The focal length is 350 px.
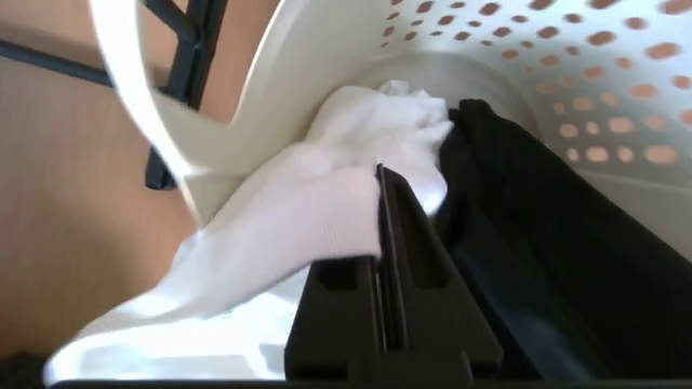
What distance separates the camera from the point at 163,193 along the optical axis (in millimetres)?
487

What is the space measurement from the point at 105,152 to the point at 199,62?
182mm

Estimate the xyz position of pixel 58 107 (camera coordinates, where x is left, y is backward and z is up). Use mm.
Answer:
(382, -467, 118)

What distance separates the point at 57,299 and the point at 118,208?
158 millimetres

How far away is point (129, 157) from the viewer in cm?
47.9

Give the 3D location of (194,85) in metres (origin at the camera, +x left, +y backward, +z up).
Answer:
(0.193, -0.452, 0.142)

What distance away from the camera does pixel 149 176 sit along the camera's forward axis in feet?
1.49

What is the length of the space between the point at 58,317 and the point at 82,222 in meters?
0.14

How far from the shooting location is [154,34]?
461 mm

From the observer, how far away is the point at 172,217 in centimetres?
49.1

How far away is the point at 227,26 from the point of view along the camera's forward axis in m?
0.47

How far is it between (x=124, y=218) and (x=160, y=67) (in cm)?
21.3

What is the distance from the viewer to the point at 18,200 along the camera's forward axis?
1.562ft

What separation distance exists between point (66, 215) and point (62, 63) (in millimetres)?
202

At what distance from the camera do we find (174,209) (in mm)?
490

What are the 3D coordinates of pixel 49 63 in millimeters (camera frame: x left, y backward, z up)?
(371, -438, 167)

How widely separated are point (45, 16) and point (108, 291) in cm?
37.5

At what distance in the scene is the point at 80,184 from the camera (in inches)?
18.86
